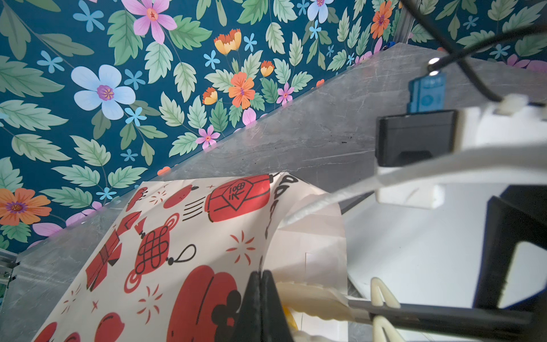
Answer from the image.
viewer distance to pixel <319, 75> = 56.9 centimeters
depth of pixel <61, 69> = 29.5 centimeters
camera-nearest of pixel <116, 38> and the paper bag at <177, 236> = the paper bag at <177, 236>
